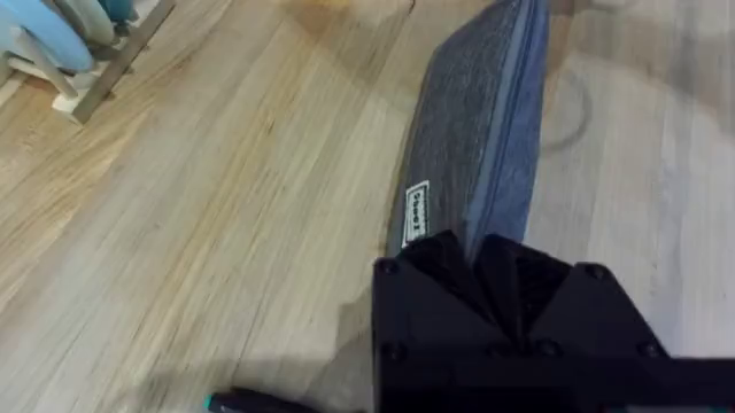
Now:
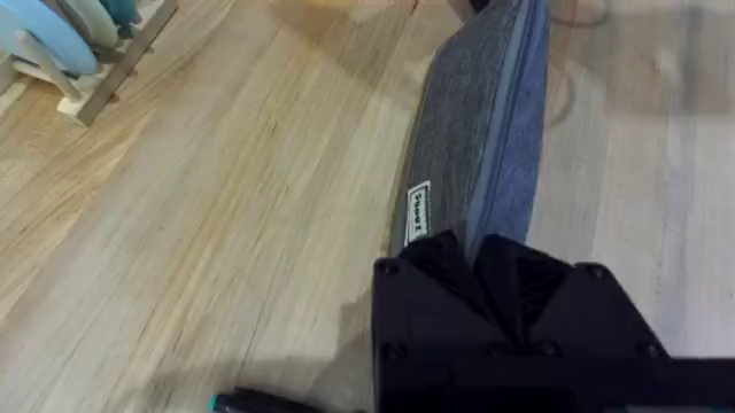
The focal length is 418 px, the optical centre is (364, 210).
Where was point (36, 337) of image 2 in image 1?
[29, 336]
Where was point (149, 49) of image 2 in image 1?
[146, 47]
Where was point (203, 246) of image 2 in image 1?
[199, 245]
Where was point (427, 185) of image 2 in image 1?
[426, 184]
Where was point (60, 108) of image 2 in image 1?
[55, 105]
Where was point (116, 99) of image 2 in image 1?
[112, 96]
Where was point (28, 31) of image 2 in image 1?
[24, 28]
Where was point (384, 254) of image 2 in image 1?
[381, 253]
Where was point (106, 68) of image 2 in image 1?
[102, 65]
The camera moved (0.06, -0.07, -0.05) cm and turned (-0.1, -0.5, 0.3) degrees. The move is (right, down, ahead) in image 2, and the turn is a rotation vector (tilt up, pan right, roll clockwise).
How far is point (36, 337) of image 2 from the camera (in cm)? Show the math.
Match in image 1: (29, 336)
Lens distortion: small
With the camera's turn undone = (29, 336) rotated by (0.1, 0.5, -0.3) degrees = (36, 336)
Disparity in y = 336 - 337 = -1 px, too small to triangulate
Estimated depth ≈ 23.4 cm
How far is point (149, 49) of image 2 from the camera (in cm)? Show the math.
Match in image 1: (146, 47)
Lens distortion: small
With the camera's turn undone = (146, 47) rotated by (0.1, 0.5, -0.3) degrees = (150, 48)
Disparity in x = 150 - 149 = 1 px, too small to triangulate
Estimated depth ≈ 31.8 cm
